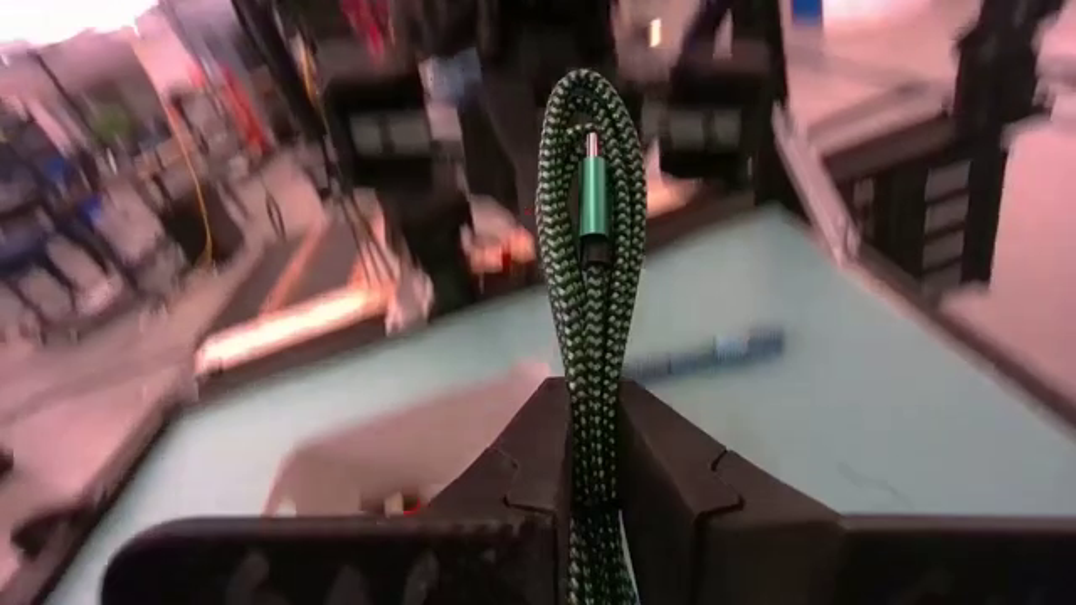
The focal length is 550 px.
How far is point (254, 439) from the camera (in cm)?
59.3
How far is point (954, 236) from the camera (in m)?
0.650
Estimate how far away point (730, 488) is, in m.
0.065
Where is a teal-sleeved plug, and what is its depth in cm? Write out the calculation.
Pixel: (596, 249)
Opposite edges: (591, 133), (596, 261)
Size in the image = √((596 - 591)² + (261 - 133)²) = 128 px
True size ≈ 2.7 cm
Distance from the camera = focal length · true size / size in the image = 550 · 2.7 / 128 = 11.6 cm
